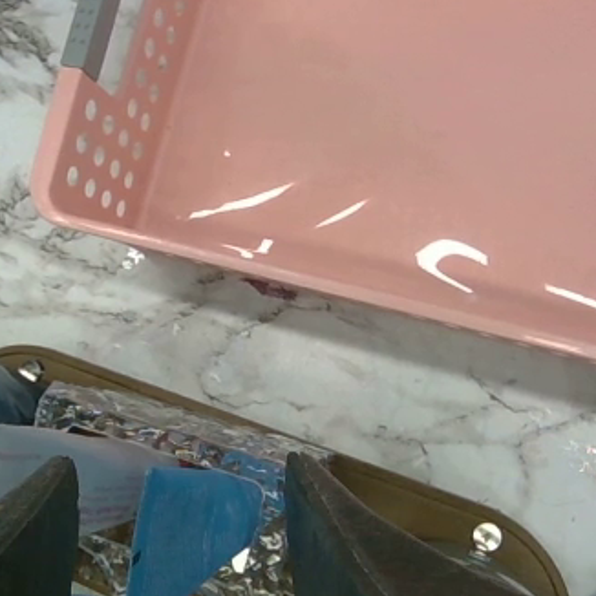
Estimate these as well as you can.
From the fingertips, how far forward (along the gripper axis) is the pink perforated plastic basket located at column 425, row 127? (in millimetres)

I'd say 223 mm.

how much do we shift the wrist sideways to center the fingers on the pink perforated plastic basket
(in millimetres)

Around 108 mm to the right.

